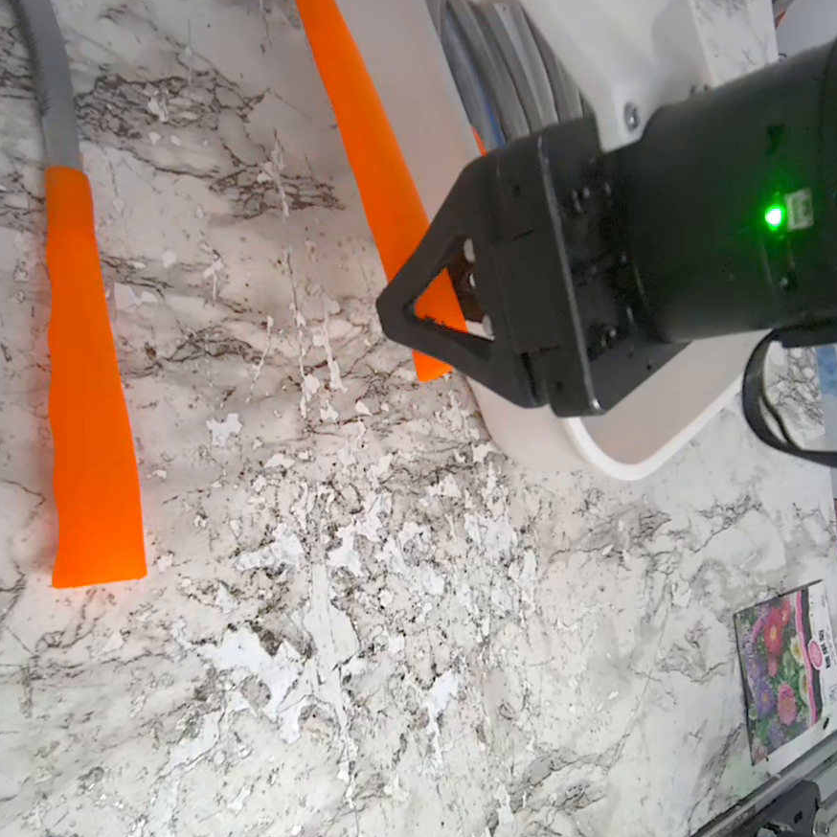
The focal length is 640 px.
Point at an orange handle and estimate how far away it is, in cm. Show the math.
Pixel: (94, 448)
Edge pixels: (88, 184), (100, 582)
Size in pixels = √((100 − 88)² + (582 − 184)²) = 398 px
True size ≈ 14.0 cm
Depth = focal length × true size ÷ size in pixels = 640 × 14.0 ÷ 398 = 22.5 cm
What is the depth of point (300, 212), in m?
0.31
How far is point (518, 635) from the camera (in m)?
0.37
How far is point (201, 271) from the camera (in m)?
0.28
